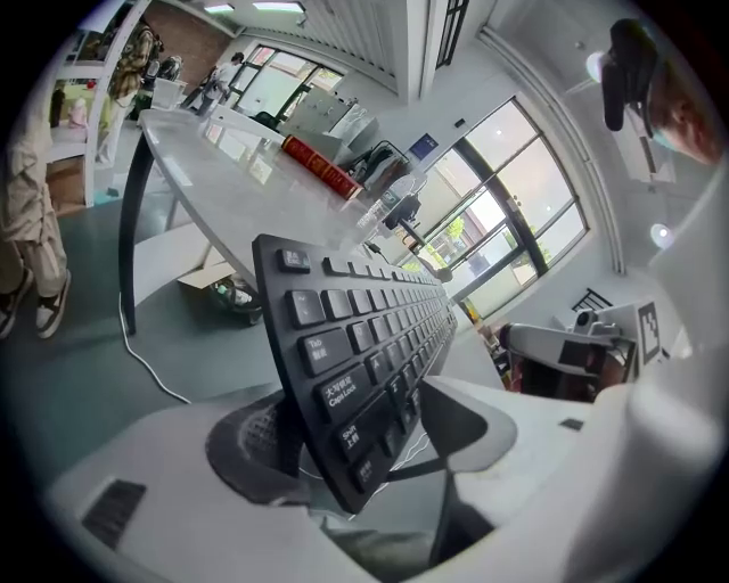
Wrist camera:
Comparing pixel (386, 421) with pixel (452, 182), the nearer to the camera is pixel (386, 421).
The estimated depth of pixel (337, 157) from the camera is 2.23 m.
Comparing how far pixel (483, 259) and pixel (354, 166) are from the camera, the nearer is pixel (354, 166).
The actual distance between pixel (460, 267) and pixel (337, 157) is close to 3.13 m.
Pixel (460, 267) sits 3.40 m from the camera.
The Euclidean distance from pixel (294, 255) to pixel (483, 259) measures 4.11 m.
